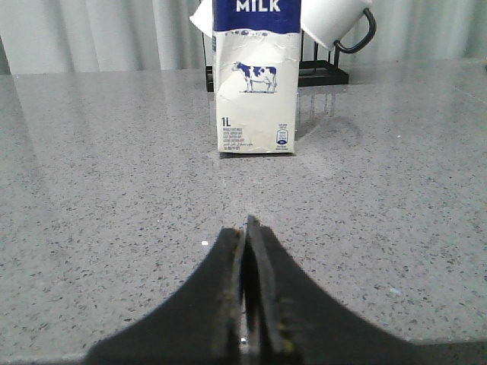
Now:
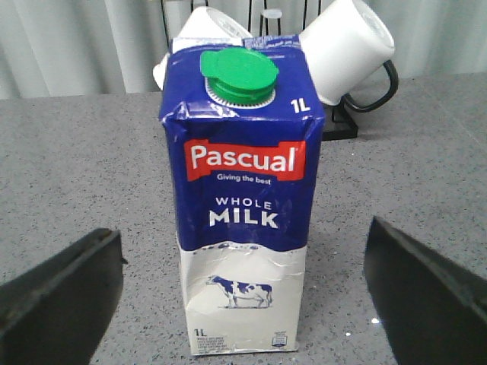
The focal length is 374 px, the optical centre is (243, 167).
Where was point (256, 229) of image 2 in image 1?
[266, 16]
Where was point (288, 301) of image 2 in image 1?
[288, 87]
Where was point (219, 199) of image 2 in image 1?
out of view
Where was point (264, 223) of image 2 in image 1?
[271, 9]
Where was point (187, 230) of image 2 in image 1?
[222, 11]
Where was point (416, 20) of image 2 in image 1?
[393, 12]
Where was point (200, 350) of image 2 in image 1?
[224, 145]
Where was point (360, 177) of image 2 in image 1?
[349, 98]
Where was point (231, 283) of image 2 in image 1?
[249, 68]
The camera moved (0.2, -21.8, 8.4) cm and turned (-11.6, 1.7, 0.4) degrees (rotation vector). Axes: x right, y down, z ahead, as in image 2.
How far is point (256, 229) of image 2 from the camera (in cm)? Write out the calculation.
In image 1: (266, 16)
Lens distortion: small
With the camera's turn undone = (266, 16) rotated by (11.6, -1.7, -0.4) degrees = (255, -81)
Parallax in y = -81 - 229 = -310 px
Pixels from centre = -81 - 167 = -248 px
Depth = (focal length * move down - pixels from centre * move ahead) / parallax = (374 * (-21.8) - (-248) * 8.4) / (-310) = (-8153.2 - (-2083.2)) / (-310) = -6070 / (-310) = 19.6 cm
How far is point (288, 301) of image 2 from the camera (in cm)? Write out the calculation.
In image 1: (288, 87)
Lens distortion: small
With the camera's turn undone = (288, 87) rotated by (11.6, -1.7, -0.4) degrees = (279, 3)
Parallax in y = 3 - 301 = -298 px
Pixels from centre = 3 - 167 = -164 px
Depth = (focal length * move down - pixels from centre * move ahead) / parallax = (374 * (-21.8) - (-164) * 8.4) / (-298) = (-8153.2 - (-1377.6)) / (-298) = -6775.6 / (-298) = 22.7 cm
